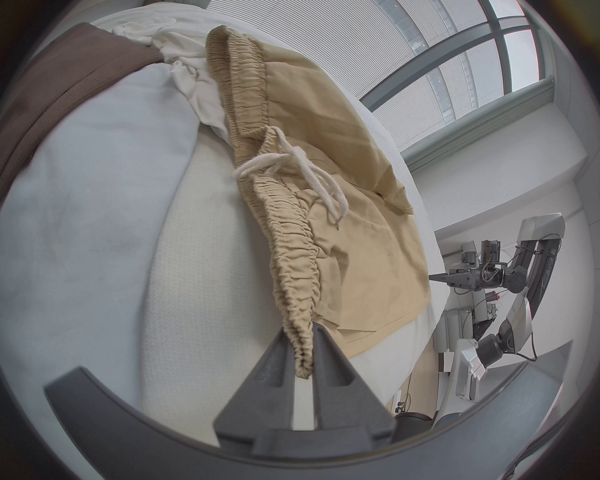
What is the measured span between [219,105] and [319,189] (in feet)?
0.397

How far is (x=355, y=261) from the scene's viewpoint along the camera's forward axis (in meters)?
0.171

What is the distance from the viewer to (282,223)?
0.091 meters

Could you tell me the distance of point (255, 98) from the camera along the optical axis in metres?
0.105

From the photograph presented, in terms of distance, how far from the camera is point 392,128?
3.934ft

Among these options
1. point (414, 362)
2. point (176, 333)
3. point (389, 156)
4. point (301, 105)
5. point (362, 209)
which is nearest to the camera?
point (176, 333)

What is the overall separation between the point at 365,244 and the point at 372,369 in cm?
15.7

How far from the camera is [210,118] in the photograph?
107 mm

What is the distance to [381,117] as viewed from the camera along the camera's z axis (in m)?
1.114

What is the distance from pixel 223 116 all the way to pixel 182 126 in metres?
0.038

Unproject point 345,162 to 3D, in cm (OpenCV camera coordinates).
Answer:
(5.3, -8.9, 17.1)

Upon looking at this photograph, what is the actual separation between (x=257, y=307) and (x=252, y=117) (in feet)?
0.491

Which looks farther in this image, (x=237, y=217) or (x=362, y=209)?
(x=362, y=209)

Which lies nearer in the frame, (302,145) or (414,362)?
(302,145)

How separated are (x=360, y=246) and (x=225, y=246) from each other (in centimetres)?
14.7

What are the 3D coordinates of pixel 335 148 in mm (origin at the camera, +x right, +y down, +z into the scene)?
(38, -96, 155)

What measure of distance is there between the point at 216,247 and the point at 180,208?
3.6cm

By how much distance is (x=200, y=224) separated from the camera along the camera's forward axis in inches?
3.89

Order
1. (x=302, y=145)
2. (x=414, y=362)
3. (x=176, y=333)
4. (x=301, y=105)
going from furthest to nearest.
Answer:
(x=414, y=362)
(x=302, y=145)
(x=301, y=105)
(x=176, y=333)

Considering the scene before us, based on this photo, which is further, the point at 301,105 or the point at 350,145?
the point at 350,145

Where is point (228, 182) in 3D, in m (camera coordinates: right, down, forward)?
(-0.059, -0.048, 0.123)

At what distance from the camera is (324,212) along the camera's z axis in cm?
12.2

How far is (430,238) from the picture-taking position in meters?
0.629
